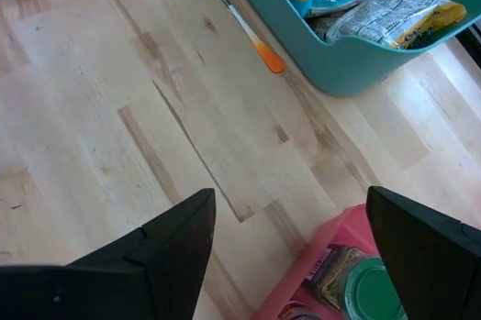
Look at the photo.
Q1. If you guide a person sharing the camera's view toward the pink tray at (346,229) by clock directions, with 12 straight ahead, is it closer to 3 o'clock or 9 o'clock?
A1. 3 o'clock

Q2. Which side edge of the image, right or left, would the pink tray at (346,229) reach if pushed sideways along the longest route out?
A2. left

